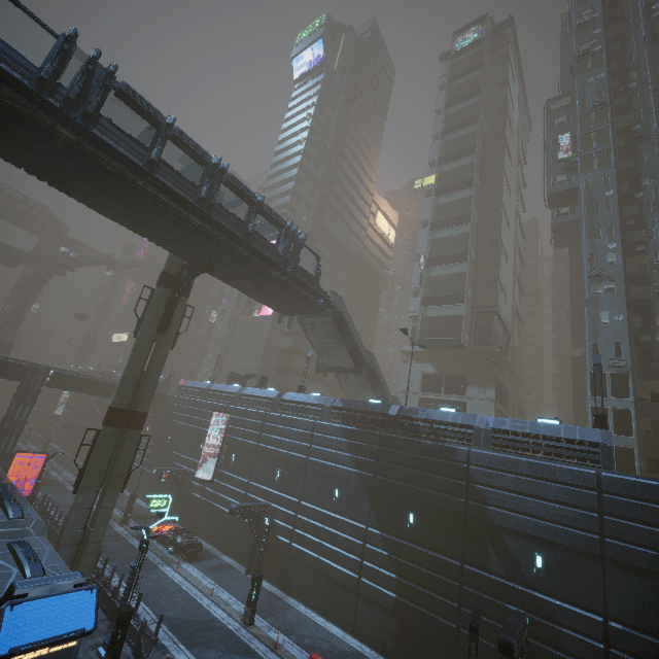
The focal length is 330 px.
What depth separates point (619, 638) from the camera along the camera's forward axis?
13.8m

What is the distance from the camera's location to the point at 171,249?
68.6ft

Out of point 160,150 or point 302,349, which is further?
point 302,349

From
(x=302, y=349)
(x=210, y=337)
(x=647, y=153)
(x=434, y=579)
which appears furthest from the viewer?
(x=210, y=337)

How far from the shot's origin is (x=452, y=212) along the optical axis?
154 feet

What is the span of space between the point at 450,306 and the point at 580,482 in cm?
2796

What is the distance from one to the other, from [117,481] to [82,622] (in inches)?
388

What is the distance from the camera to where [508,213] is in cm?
4875

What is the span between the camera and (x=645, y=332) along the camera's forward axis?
2883cm

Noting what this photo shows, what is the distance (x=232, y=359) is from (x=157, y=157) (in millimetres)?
42666

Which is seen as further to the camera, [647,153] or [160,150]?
[647,153]

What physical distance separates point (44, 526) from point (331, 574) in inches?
877

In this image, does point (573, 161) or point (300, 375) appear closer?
point (573, 161)

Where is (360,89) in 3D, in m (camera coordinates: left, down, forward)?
(-6.60, -50.53, 69.25)

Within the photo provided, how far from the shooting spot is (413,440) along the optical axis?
71.2 feet

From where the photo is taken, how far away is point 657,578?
547 inches

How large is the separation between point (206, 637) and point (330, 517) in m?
9.29

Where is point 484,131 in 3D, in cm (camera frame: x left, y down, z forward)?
(-2427, -3104, 5159)

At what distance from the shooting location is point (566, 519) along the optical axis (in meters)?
16.0

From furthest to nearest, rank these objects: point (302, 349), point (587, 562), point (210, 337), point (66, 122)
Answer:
point (210, 337)
point (302, 349)
point (587, 562)
point (66, 122)

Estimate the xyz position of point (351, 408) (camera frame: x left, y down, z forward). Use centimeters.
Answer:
(-174, 620, 2594)

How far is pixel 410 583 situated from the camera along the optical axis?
746 inches

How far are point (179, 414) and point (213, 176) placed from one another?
98.2ft
